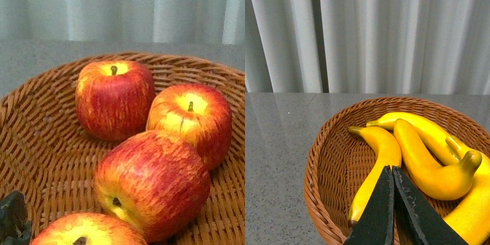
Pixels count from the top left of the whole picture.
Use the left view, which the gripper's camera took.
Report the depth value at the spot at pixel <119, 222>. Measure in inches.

Its depth is about 8 inches.

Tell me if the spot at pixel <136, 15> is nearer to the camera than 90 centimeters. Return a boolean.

true

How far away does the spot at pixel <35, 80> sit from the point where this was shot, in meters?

Roughly 0.36 meters.

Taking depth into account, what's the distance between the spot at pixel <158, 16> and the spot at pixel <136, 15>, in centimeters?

About 4 centimeters, straight-line.

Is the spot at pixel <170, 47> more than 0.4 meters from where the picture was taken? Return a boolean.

true

